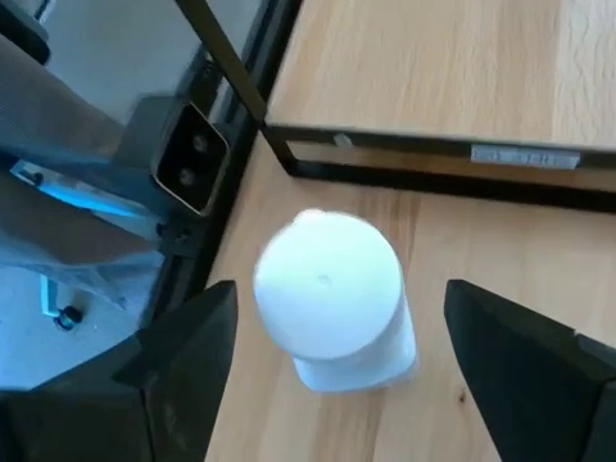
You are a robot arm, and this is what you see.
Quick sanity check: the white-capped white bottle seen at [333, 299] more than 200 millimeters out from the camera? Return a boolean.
False

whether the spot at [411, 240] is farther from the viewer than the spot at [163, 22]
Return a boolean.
False

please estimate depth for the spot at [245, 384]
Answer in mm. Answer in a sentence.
The distance from the camera to the spot at [245, 384] is 186 millimeters.

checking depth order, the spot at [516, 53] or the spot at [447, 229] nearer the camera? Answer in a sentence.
Measured from the camera, the closer of the spot at [516, 53] and the spot at [447, 229] is the spot at [516, 53].

